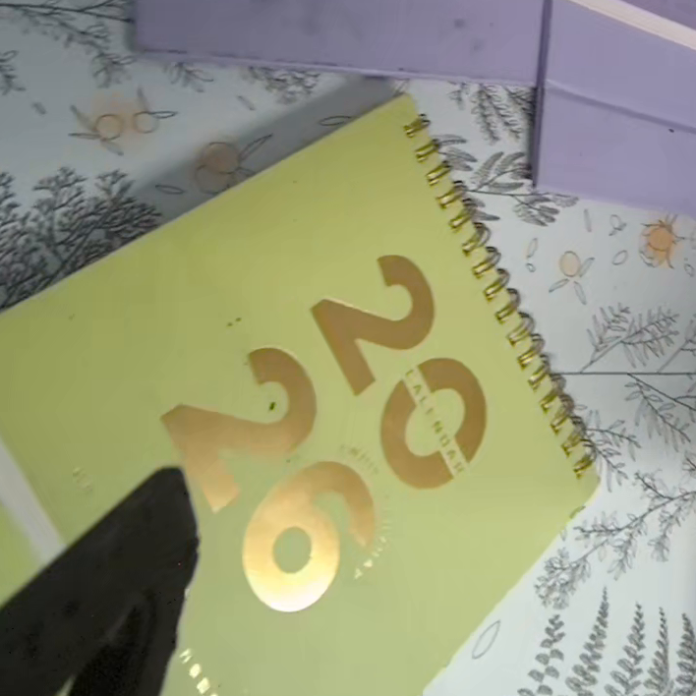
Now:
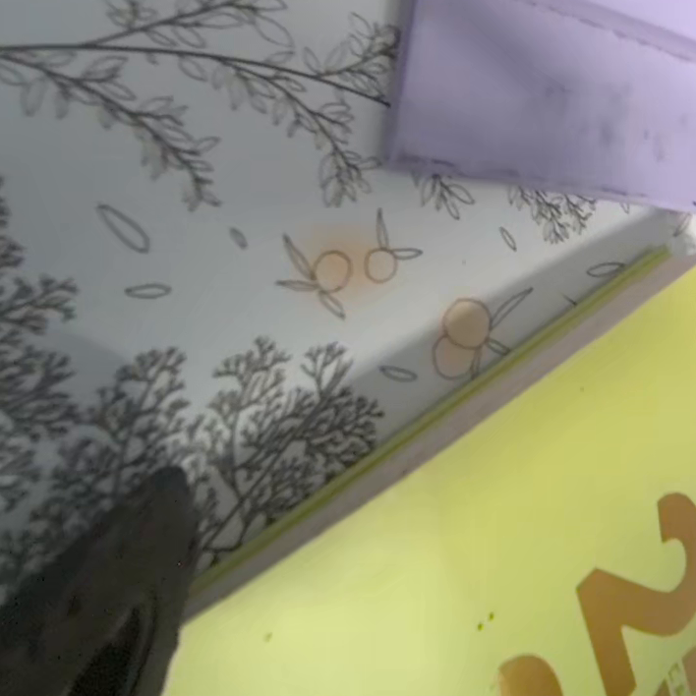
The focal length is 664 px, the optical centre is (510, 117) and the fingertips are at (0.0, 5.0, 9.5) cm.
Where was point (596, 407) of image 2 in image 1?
[311, 195]
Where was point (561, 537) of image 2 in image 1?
[293, 277]
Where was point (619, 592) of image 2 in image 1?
[350, 316]
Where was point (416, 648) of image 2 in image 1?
[180, 333]
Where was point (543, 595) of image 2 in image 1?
[281, 311]
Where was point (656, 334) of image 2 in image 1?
[357, 147]
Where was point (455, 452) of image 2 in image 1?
[196, 220]
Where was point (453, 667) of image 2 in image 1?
[211, 348]
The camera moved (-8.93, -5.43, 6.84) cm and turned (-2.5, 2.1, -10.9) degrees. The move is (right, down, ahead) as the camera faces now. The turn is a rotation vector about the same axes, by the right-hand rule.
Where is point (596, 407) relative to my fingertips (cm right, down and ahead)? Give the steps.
In image 1: (311, 195)
Lens distortion: small
Corrected for the turn = (311, 195) rotated by (2.5, -2.1, 10.9) degrees = (276, 125)
Disparity in x = 276 - 596 = -320 px
Pixels from centre = 276 - 510 = -234 px
Depth = (focal length * move right - pixels from centre * move ahead) / disparity = (664 * (-8.93) - (-234) * 6.84) / (-320) = (-5929.52 - (-1600.56)) / (-320) = -4328.96 / (-320) = 13.5 cm
Right of the camera: about 1.7 cm
Down from the camera: about 5.5 cm
Offset = (right, down, depth) - fingertips = (1.7, 5.5, 13.5) - (0.0, 5.0, 9.5) = (1.7, 0.5, 4.0) cm
Is that point where the fingertips would close? no
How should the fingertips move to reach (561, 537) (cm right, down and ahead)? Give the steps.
In image 1: (293, 277)
Lens distortion: small
Corrected for the turn = (293, 277) rotated by (2.5, -2.1, 10.9) degrees = (244, 202)
Disparity in y = 202 - 537 = -335 px
Pixels from centre = 202 - 117 = 85 px
Depth = (focal length * move down - pixels from centre * move ahead) / disparity = (664 * (-5.43) - 85 * 6.84) / (-335) = (-3605.52 - 581.4) / (-335) = -4186.92 / (-335) = 12.5 cm
Right of the camera: about 1.0 cm
Down from the camera: about 7.4 cm
Offset = (right, down, depth) - fingertips = (1.0, 7.4, 12.5) - (0.0, 5.0, 9.5) = (1.0, 2.4, 3.0) cm
Is that point where the fingertips would close? no
